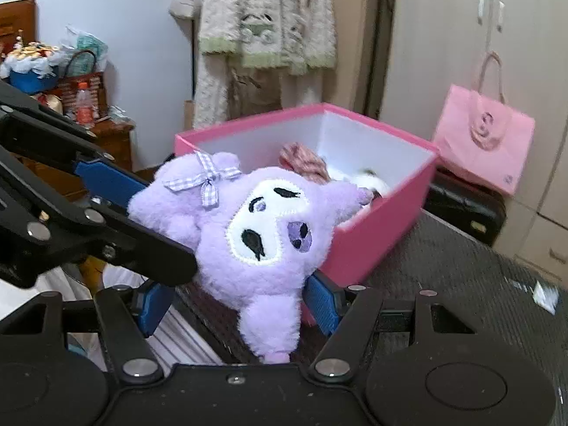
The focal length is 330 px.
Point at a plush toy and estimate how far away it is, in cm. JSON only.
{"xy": [263, 237], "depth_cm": 13.7}
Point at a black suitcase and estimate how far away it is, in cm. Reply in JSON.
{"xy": [474, 209], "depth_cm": 76.0}
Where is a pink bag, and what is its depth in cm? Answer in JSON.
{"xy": [481, 138], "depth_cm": 76.0}
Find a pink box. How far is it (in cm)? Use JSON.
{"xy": [353, 142], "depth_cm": 47.6}
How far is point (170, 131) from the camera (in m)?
1.708
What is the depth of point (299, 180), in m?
0.151
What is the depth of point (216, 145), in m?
0.370
